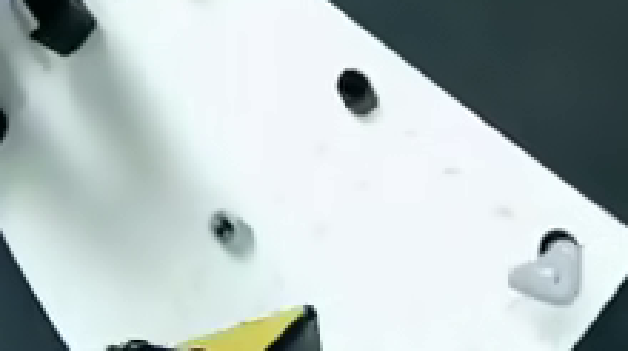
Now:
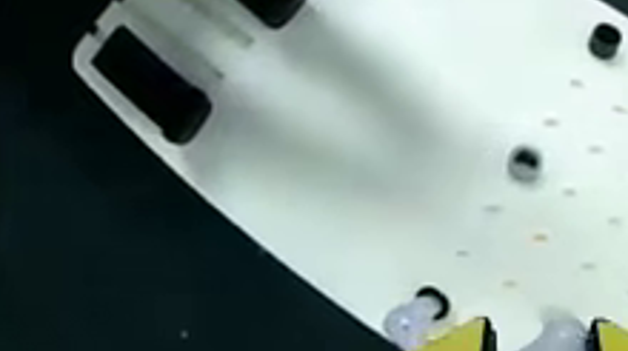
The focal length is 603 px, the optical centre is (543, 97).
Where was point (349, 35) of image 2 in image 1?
[121, 66]
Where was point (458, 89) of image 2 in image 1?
[197, 135]
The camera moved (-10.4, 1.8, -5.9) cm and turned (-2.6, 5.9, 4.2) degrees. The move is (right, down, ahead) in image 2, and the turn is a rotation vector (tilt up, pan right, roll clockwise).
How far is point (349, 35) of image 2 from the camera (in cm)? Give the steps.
Same point in image 1: (121, 66)
Lens distortion: too large to triangulate
Depth ≈ 23.3 cm
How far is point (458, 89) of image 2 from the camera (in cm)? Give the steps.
Same point in image 1: (197, 135)
Lens distortion: too large to triangulate
Depth ≈ 23.0 cm
